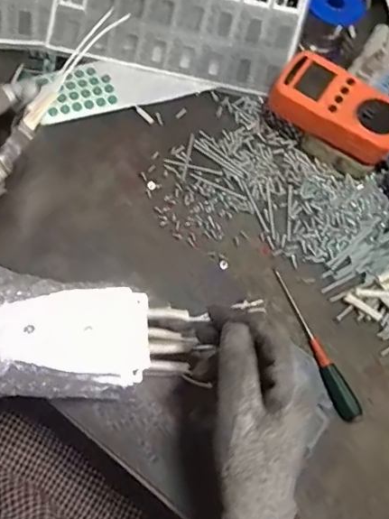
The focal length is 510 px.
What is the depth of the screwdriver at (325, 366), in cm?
47.0
